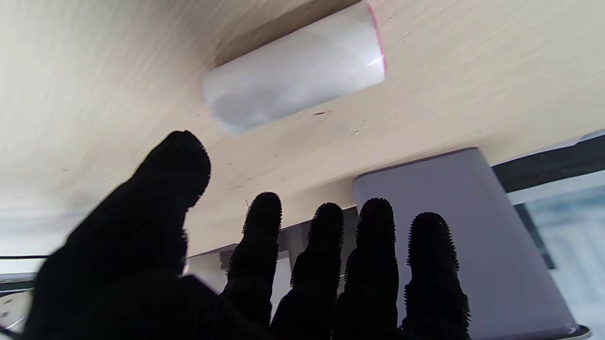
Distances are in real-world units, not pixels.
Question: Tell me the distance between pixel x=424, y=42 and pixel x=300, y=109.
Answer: around 10.2 cm

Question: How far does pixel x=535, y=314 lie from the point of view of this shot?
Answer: around 28.3 cm

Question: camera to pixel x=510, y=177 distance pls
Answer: around 50.6 cm

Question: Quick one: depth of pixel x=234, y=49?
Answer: around 16.0 cm

